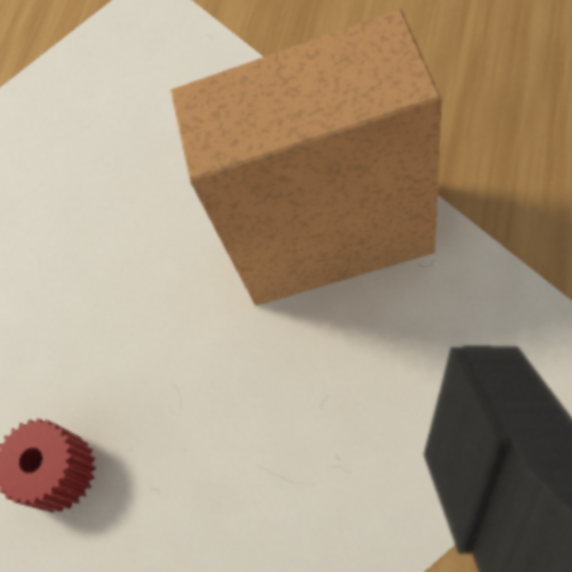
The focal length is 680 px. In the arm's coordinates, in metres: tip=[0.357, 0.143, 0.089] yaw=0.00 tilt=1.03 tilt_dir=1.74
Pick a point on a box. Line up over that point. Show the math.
Box: pixel (318, 157)
Where the gripper would land, going straight down: (291, 515)
Offset right in the image ≈ 0.026 m
Offset up in the image ≈ 0.089 m
Image right, in the arm's axes = (cos(yaw), sin(yaw)) = (cos(0.00), sin(0.00)) = (1.000, 0.000)
Image up, in the arm's axes = (-sin(yaw), cos(yaw)) = (0.000, 1.000)
Move = offset right · image right + offset up · image up = 0.026 · (1.000, 0.000) + 0.089 · (0.000, 1.000) = (0.026, 0.089) m
Target = tip + move = (0.357, 0.143) + (0.026, 0.089) = (0.383, 0.232) m
Length of the move = √(0.026² + 0.089²) = 0.093 m
Lined up before the move (within 0.02 m)? 0.093 ≥ 0.02, so no
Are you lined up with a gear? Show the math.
Gear: pixel (55, 473)
Where the gripper would land, going straight down: (291, 515)
Offset right in the image ≈ -0.080 m
Offset up in the image ≈ 0.015 m
Image right, in the arm's axes = (cos(yaw), sin(yaw)) = (cos(0.00), sin(0.00)) = (1.000, 0.000)
Image up, in the arm's axes = (-sin(yaw), cos(yaw)) = (0.000, 1.000)
Move = offset right · image right + offset up · image up = -0.080 · (1.000, 0.000) + 0.015 · (0.000, 1.000) = (-0.080, 0.015) m
Target = tip + move = (0.357, 0.143) + (-0.080, 0.015) = (0.277, 0.158) m
Length of the move = √((-0.080)² + 0.015²) = 0.081 m
Lined up (within 0.02 m)? 0.081 ≥ 0.02, so no
